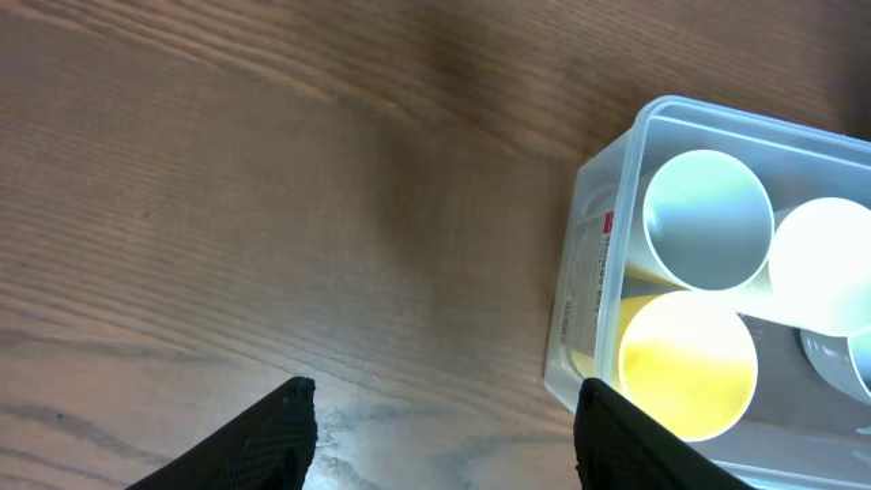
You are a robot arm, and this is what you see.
how far in front of the tool tip is the cup at 702,217, along the approach 6.7 inches
Should the hand be moved left or right to match up with the cup at 702,217? right
From the wrist camera view, is the container at 796,444 on the gripper's left side? Yes or no? no
Where is the container at 796,444 vertically relative to where my hand is pointing, in the wrist camera image? 7.9 inches down
I need the approach-axis distance from the fingertips to the container at 796,444. 6.1 inches
